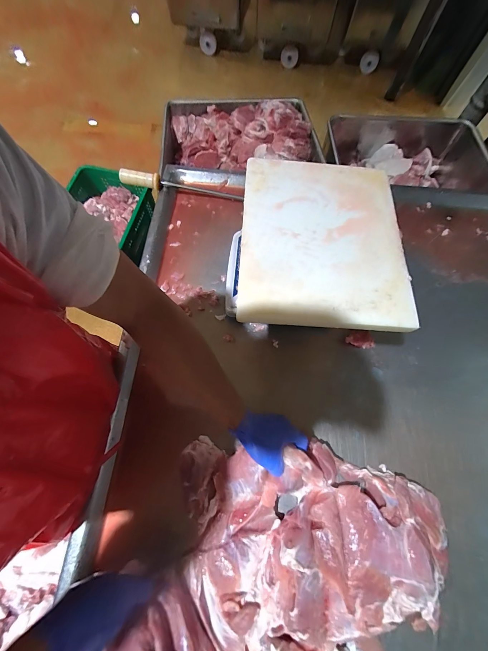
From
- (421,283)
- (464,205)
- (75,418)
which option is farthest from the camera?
(464,205)

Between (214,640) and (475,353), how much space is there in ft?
2.462

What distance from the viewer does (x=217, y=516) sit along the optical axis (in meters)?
0.441

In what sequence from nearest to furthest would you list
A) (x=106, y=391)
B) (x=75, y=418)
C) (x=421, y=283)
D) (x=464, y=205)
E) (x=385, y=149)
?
(x=75, y=418) → (x=106, y=391) → (x=421, y=283) → (x=464, y=205) → (x=385, y=149)

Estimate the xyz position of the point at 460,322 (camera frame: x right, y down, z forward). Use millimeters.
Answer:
(542, -7, 629)

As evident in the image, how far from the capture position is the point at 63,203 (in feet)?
0.738

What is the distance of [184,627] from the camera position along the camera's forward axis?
14.37 inches

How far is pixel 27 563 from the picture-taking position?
496mm

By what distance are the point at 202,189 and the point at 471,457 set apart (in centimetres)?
91.1

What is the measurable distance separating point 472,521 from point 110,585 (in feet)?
2.069

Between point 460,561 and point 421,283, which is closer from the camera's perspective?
point 460,561

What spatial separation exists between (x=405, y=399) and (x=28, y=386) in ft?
2.101

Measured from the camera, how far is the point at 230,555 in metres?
0.411

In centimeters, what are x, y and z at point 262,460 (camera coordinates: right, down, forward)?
(2.9, 20.7, 38.7)

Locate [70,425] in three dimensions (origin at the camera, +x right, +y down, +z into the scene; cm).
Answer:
(-19.6, 11.3, 28.5)

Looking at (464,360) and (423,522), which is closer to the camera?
(423,522)

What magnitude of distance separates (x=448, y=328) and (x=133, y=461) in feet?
2.577

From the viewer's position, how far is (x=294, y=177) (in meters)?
0.518

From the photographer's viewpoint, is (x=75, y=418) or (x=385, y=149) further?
(x=385, y=149)

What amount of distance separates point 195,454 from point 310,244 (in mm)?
447

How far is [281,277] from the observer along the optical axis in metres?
0.437

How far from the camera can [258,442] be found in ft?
1.264

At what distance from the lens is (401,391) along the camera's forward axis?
0.552 metres
